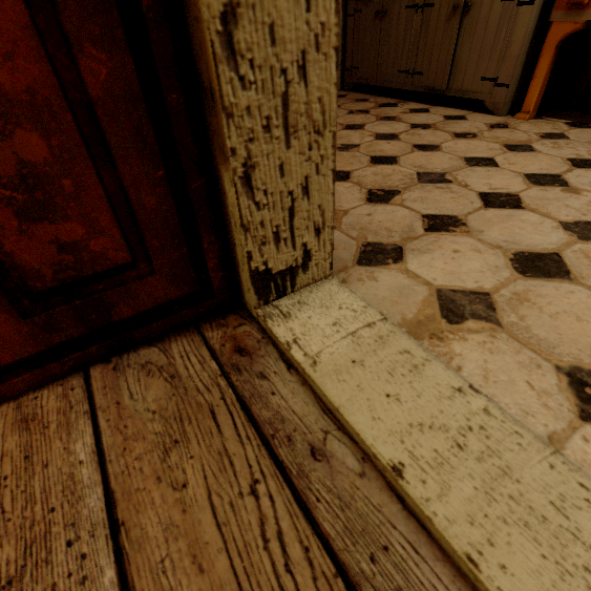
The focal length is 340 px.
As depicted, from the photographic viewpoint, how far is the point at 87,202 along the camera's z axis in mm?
543

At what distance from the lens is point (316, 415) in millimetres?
596

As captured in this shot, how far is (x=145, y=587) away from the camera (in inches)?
16.6

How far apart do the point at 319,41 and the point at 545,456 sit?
28.2 inches

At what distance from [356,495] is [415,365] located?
9.9 inches

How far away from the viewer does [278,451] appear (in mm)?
549

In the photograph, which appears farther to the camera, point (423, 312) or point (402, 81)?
point (402, 81)

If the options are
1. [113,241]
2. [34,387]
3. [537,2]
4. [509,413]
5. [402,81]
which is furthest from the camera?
[402,81]

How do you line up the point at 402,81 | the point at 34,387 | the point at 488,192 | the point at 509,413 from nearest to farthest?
the point at 509,413 → the point at 34,387 → the point at 488,192 → the point at 402,81

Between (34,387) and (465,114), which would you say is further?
(465,114)

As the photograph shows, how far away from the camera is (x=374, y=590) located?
41 cm

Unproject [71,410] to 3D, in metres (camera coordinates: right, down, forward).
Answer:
(-0.42, 0.22, 0.62)

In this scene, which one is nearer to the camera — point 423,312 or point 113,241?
point 113,241

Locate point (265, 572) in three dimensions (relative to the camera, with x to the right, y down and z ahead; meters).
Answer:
(-0.04, 0.36, 0.43)

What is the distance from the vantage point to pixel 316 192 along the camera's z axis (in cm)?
69

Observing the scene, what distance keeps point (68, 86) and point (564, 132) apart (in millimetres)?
2163

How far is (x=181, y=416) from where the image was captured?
60cm

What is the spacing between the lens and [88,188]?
0.53 meters

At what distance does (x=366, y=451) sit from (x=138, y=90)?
2.17 ft

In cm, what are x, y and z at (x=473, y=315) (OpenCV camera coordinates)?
(40, 4, 77)

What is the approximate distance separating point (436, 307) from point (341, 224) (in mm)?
457

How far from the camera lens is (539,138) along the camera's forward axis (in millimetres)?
1696

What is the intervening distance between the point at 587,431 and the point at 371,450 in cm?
35
